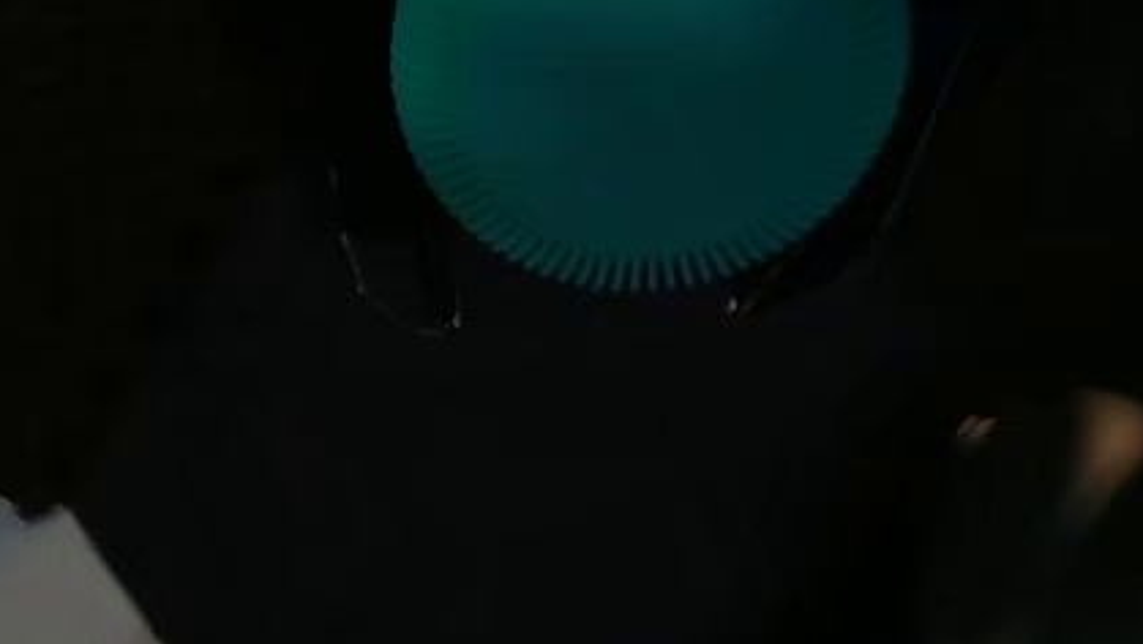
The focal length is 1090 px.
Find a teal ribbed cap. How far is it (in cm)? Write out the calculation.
Location: (650, 47)
Opposite edges: (394, 25), (909, 25)
Apparent span = 909 − 394 = 515 px
Physical span ≈ 3.2 cm
Depth = focal length × physical span ÷ apparent span = 1090 × 3.2 ÷ 515 = 6.8 cm
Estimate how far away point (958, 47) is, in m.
0.069
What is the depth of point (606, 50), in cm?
6.3
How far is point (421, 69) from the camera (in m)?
0.067
